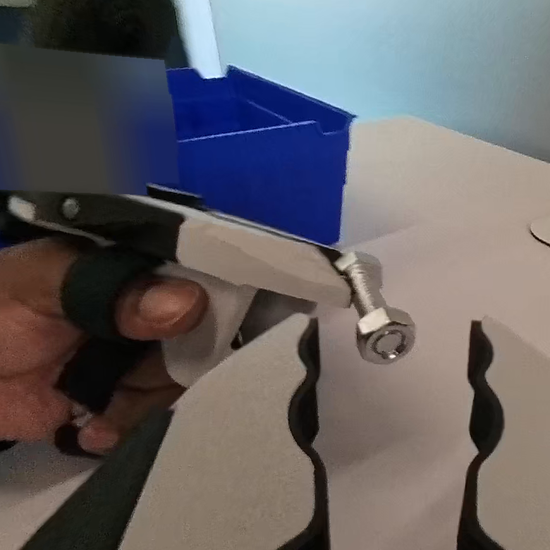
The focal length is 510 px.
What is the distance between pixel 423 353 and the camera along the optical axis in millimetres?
296

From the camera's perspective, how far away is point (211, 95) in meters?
0.535

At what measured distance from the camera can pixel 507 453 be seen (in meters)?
0.072

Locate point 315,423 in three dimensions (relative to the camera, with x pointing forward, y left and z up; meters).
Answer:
(0.109, -0.010, -0.033)

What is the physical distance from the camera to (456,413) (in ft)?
0.818

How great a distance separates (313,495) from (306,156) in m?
0.324

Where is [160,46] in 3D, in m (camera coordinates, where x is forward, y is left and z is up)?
(0.244, 0.041, 0.091)

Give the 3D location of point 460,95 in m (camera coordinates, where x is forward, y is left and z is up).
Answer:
(0.710, -0.266, 0.246)

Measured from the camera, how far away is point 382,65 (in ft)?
2.749

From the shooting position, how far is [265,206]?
1.251 feet

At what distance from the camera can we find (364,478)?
223 millimetres

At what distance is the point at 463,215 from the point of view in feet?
1.525

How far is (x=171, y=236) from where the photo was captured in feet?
0.564
